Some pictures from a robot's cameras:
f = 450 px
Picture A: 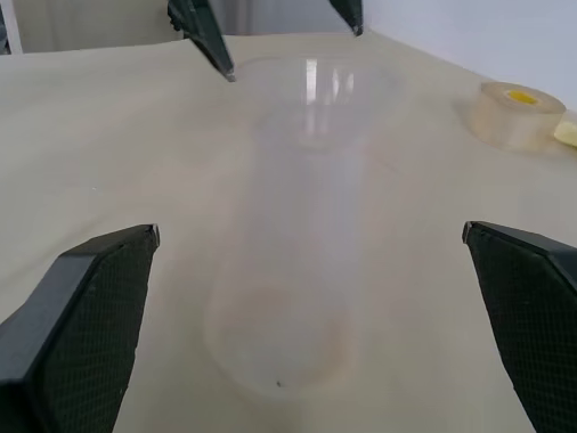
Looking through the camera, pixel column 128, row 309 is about 8.4 cm away.
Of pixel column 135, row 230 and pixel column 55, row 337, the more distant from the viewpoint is pixel column 135, row 230.
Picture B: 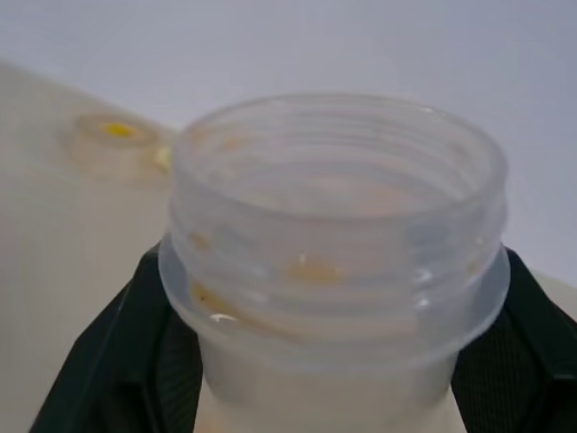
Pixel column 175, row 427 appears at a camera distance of 6.6 cm.
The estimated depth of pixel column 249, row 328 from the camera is 6.7 cm.
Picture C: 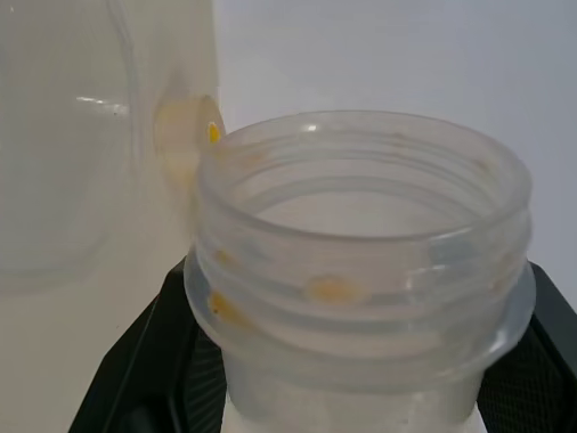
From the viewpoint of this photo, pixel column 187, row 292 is 7.1 cm away.
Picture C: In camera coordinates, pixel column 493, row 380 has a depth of 7.4 cm.
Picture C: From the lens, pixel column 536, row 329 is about 6.7 cm away.
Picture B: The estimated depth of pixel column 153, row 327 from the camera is 6.2 cm.
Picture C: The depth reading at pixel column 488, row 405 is 7.5 cm.
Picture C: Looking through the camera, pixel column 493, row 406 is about 7.4 cm away.
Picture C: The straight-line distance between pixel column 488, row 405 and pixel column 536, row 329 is 1.8 cm.
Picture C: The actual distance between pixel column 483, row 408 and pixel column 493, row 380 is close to 0.7 cm.
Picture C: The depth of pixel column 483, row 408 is 7.8 cm.
